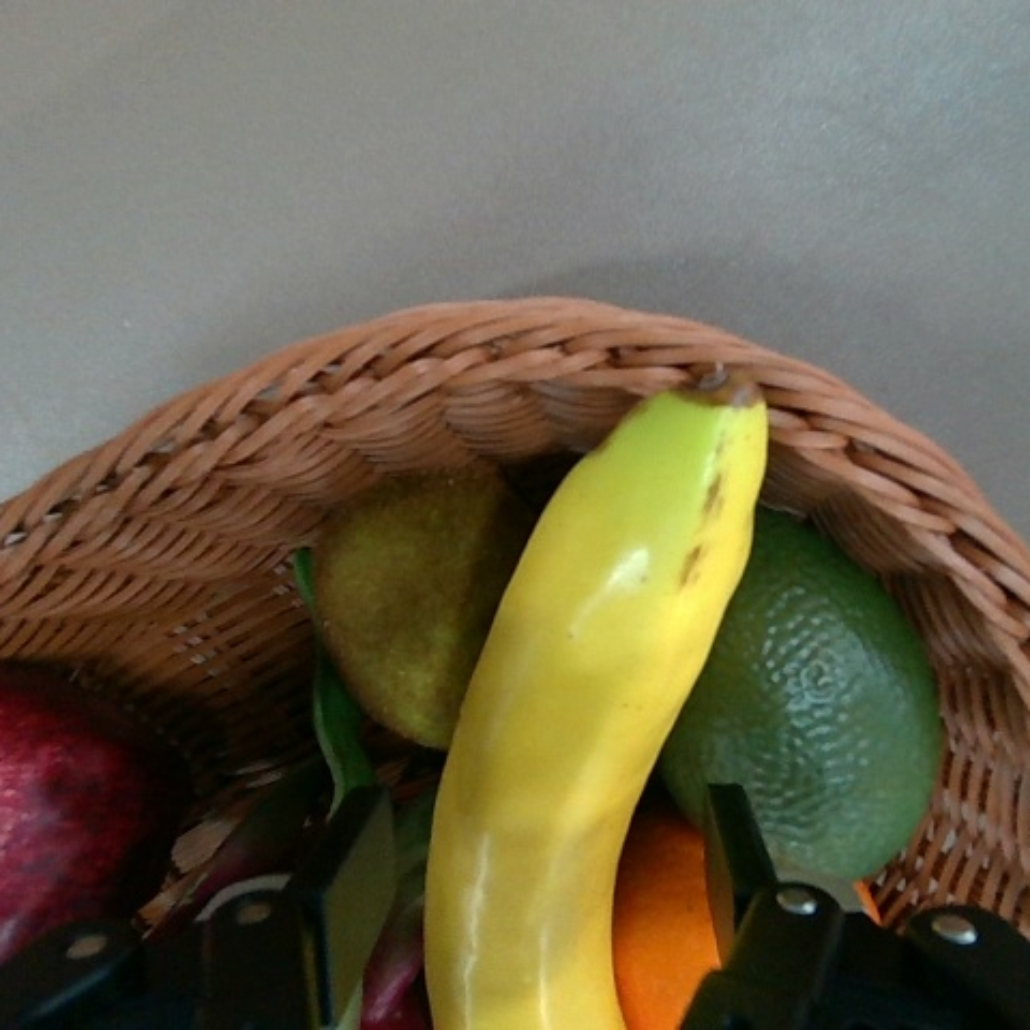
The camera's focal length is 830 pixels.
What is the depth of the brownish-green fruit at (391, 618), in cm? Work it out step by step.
True span ≈ 5.5 cm
Edges: (359, 702), (448, 474)
Apparent span = sqrt((448 - 359)^2 + (702 - 474)^2) = 245 px
Distance from the camera = focal length * true span / apparent span = 830 * 5.5 / 245 = 18.6 cm
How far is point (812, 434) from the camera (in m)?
0.15
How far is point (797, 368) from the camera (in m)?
0.15
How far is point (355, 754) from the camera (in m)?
0.20
